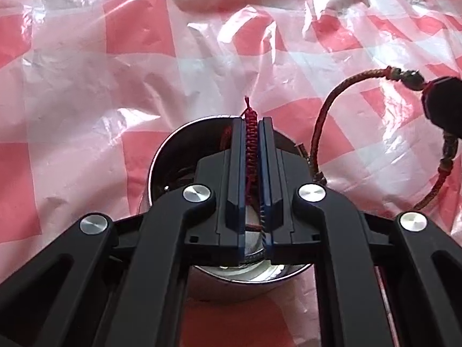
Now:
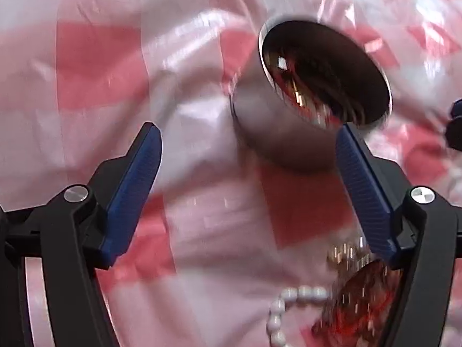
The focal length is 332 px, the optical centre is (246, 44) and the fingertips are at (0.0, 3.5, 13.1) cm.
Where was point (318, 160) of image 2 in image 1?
[243, 294]
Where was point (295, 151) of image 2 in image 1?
[211, 291]
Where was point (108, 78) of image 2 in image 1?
out of view
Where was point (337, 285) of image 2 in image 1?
out of view
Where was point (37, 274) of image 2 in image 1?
out of view
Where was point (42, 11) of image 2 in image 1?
out of view
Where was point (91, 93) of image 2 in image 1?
out of view
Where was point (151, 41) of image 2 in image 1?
[42, 158]
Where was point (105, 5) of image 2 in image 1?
out of view
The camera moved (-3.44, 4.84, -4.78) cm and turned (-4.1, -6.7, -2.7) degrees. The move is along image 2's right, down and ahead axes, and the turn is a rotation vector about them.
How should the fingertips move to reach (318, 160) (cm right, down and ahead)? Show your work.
In image 1: (243, 294)
Lens distortion: too large to triangulate
Estimated depth ≈ 18.8 cm
Right of the camera ≈ 4.4 cm
Down from the camera ≈ 6.9 cm
Offset = (right, down, depth) − fingertips = (4.4, 6.9, 18.8) − (0.0, 3.5, 13.1) = (4.4, 3.4, 5.7) cm
If I closed now, would that point be between the fingertips? no
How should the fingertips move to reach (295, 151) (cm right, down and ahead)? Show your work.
In image 1: (211, 291)
Lens distortion: too large to triangulate
Estimated depth ≈ 18.4 cm
Right of the camera ≈ 2.9 cm
Down from the camera ≈ 6.2 cm
Offset = (right, down, depth) − fingertips = (2.9, 6.2, 18.4) − (0.0, 3.5, 13.1) = (2.9, 2.7, 5.3) cm
If I closed now, would that point be between the fingertips? no
